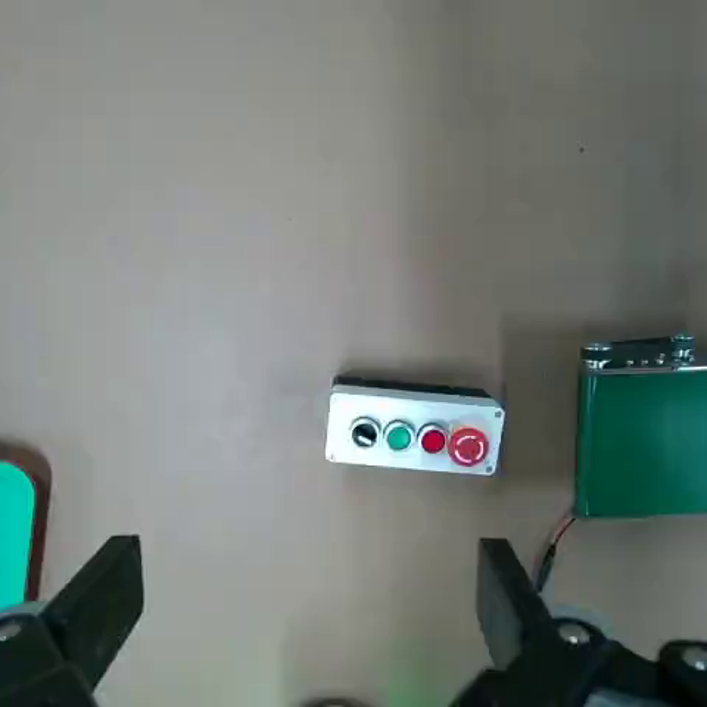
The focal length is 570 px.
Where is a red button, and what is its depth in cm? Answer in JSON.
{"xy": [467, 442], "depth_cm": 54.4}
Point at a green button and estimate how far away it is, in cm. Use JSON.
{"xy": [398, 438], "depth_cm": 55.0}
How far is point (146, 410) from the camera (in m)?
0.624
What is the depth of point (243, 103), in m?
0.554
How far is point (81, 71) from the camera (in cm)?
54.8
